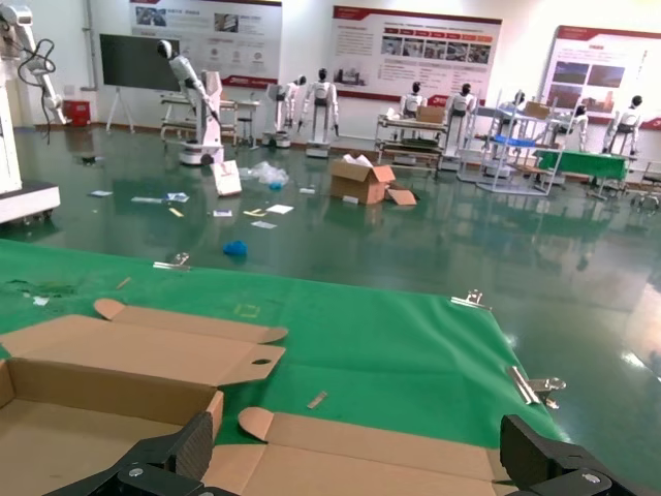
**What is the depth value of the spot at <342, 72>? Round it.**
7.1 meters

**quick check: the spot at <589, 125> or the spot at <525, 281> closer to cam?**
The spot at <525, 281>

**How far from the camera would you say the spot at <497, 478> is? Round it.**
0.4 meters

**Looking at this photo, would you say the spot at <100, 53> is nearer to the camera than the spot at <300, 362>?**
Nope

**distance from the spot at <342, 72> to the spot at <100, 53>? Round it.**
4.1 meters

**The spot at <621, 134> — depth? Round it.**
6.5 meters

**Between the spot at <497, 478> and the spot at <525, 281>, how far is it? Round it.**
3.0 meters

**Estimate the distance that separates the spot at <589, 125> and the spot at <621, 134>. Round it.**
0.5 meters

